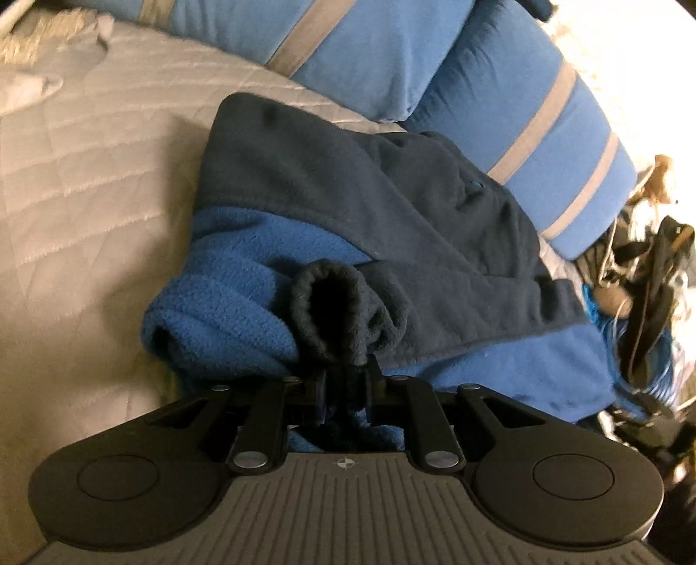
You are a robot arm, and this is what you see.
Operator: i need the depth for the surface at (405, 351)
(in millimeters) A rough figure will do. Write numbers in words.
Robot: one hundred fifty-nine millimetres
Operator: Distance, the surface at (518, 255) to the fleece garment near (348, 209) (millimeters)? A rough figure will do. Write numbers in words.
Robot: two hundred forty-nine millimetres
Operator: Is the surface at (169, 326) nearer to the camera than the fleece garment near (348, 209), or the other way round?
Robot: the surface at (169, 326)
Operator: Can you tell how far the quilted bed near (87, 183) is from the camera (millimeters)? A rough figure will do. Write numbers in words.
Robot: one hundred forty-two millimetres
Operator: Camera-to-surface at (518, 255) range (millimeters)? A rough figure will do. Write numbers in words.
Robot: three hundred thirty-two millimetres
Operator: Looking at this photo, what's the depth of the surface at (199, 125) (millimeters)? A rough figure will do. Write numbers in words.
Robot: two hundred twenty millimetres
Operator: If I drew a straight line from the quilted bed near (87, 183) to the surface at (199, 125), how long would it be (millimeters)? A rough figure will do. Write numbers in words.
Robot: one hundred ten millimetres
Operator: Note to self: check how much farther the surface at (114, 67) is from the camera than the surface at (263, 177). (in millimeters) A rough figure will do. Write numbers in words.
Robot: thirty-two millimetres
